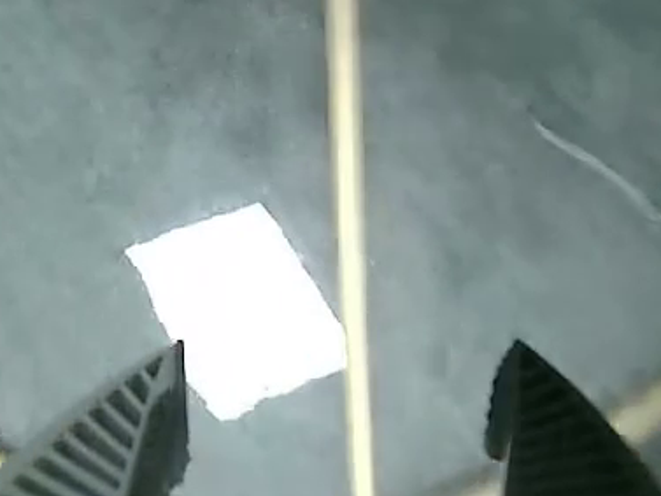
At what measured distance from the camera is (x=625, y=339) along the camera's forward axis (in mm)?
203

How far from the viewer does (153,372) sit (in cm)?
12.0

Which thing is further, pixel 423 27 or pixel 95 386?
pixel 95 386

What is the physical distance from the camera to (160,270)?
0.187 metres

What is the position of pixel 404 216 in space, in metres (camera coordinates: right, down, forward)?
(0.017, -0.007, 0.187)

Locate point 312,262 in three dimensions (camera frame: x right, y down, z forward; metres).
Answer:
(-0.004, 0.003, 0.189)

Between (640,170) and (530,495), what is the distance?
0.377ft

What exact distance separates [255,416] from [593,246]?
0.092 meters

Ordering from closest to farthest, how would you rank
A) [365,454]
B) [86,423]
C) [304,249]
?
[86,423] < [304,249] < [365,454]

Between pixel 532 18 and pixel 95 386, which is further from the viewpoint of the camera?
pixel 95 386

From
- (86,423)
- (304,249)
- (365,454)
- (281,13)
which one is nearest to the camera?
(86,423)

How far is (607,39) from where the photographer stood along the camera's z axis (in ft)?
0.577

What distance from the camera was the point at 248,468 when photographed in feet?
0.685

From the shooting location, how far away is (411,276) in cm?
19.3

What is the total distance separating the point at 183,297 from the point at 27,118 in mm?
55

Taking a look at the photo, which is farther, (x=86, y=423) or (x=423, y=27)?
(x=423, y=27)

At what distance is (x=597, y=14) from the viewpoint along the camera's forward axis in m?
0.174

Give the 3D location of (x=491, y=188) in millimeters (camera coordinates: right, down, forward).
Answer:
(37, -14, 186)

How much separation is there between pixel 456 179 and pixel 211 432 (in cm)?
8.9

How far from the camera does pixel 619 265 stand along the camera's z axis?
196 mm

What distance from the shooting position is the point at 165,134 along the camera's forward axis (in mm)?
175

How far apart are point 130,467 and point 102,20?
0.344 ft
